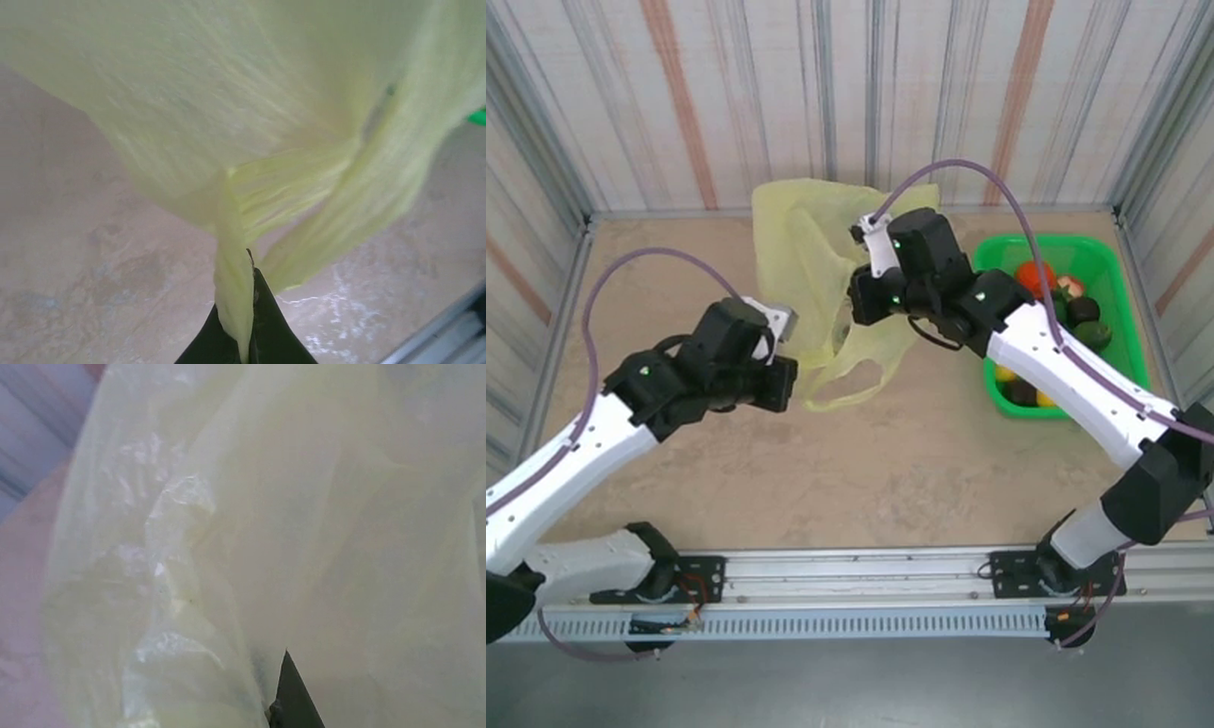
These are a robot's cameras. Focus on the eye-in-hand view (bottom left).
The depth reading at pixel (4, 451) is 62.3cm.
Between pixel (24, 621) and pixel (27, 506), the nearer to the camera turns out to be pixel (24, 621).
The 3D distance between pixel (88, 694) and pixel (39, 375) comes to 45.3cm.
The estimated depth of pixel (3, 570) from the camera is 54.9cm.
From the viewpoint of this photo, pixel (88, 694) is 42.9cm away.
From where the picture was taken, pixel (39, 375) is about 60.4cm away.
